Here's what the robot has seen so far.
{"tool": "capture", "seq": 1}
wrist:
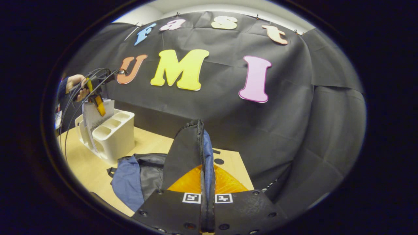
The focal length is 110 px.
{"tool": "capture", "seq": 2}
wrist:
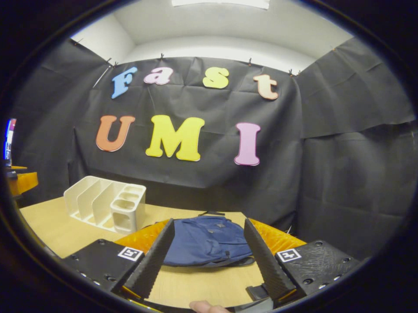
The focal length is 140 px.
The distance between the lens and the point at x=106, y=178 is 78.9 cm.
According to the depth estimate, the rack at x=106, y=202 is 48.6 cm from the camera.
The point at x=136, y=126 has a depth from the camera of 84.9 cm.
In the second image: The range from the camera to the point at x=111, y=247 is 5.0 cm.
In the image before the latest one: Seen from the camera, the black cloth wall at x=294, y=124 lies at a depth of 48.1 cm.
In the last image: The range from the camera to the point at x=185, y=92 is 90.1 cm.
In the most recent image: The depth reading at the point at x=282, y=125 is 87.4 cm.
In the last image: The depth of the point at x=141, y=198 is 52.4 cm.
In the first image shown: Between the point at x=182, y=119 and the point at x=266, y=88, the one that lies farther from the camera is the point at x=182, y=119.
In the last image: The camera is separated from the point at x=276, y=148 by 87.2 cm.
